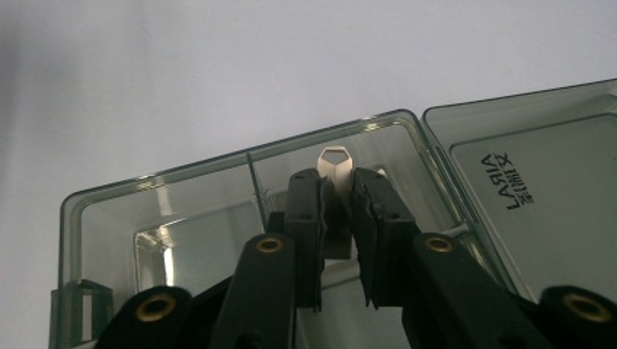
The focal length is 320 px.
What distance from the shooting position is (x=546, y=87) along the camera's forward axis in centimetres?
18.0

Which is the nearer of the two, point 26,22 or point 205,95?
point 205,95

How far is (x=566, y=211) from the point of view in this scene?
0.455 ft

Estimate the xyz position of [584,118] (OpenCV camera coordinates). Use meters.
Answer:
(0.141, -0.028, 0.160)

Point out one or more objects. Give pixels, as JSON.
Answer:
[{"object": "small flat metal tag", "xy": [332, 166]}]

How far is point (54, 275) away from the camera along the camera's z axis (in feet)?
0.447

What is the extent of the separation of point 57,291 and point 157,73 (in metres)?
0.130

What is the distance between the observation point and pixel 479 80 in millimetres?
183

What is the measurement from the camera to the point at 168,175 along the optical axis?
114 mm

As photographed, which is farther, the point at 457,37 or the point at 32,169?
the point at 457,37

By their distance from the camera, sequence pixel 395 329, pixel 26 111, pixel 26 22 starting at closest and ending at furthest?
pixel 395 329
pixel 26 111
pixel 26 22

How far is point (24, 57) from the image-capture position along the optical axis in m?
0.191

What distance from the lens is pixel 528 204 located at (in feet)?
0.443

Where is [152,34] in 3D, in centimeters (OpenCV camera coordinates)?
(-9.9, -8.9, 19.9)

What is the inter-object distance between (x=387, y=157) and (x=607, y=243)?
0.101 m

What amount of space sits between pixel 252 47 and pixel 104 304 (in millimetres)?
154

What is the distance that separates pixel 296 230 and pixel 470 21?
0.208m

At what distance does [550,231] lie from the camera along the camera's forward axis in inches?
5.21
